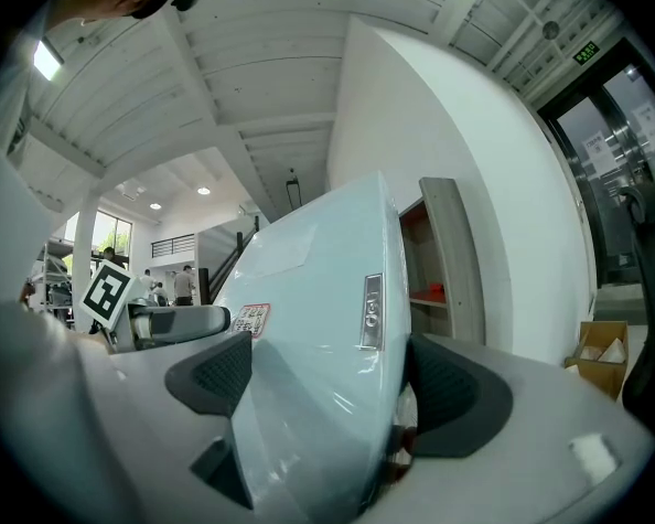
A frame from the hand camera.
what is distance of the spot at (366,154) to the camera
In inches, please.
37.8 inches
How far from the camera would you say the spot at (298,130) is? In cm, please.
174.7 centimeters
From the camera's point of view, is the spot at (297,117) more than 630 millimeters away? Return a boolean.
true
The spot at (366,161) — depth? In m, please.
0.987 meters
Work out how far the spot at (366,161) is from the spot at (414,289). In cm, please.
87.7 centimeters
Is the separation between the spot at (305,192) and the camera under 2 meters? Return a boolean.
false
